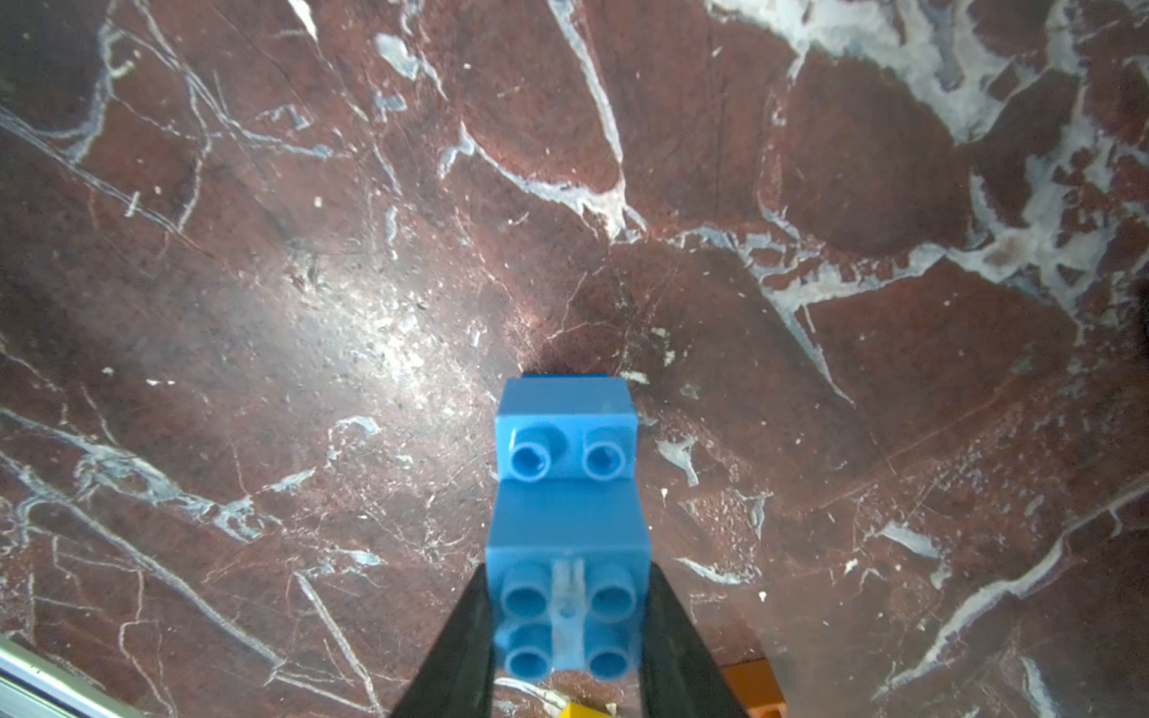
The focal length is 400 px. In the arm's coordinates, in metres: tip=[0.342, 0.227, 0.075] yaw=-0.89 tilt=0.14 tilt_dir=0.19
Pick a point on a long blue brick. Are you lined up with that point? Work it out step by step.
Long blue brick: at (567, 429)
Where the gripper would land: (567, 582)
Error right in the picture ≈ 0.000 m
Error up in the picture ≈ 0.035 m
Picture right, in the arm's axes = (cos(yaw), sin(yaw)) = (cos(-0.89), sin(-0.89)) = (0.629, -0.777)
Picture up, in the arm's axes = (-sin(yaw), cos(yaw)) = (0.777, 0.629)
Move = error right · picture right + error up · picture up = 0.000 · (0.629, -0.777) + 0.035 · (0.777, 0.629) = (0.027, 0.022) m
Target = tip + move = (0.342, 0.227) + (0.027, 0.022) = (0.369, 0.249) m
Distance to move = √(0.027² + 0.022²) = 0.035 m
Lined up (within 0.02 m)? 0.035 ≥ 0.02, so no
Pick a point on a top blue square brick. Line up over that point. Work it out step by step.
Top blue square brick: at (570, 528)
Where the gripper would land: (567, 582)
Error right in the picture ≈ -0.001 m
Error up in the picture ≈ 0.023 m
Picture right, in the arm's axes = (cos(yaw), sin(yaw)) = (cos(-0.89), sin(-0.89)) = (0.629, -0.777)
Picture up, in the arm's axes = (-sin(yaw), cos(yaw)) = (0.777, 0.629)
Move = error right · picture right + error up · picture up = -0.001 · (0.629, -0.777) + 0.023 · (0.777, 0.629) = (0.017, 0.015) m
Target = tip + move = (0.342, 0.227) + (0.017, 0.015) = (0.359, 0.242) m
Distance to move = √(0.017² + 0.015²) = 0.023 m
Lined up to begin with (within 0.02 m)? 0.023 ≥ 0.02, so no
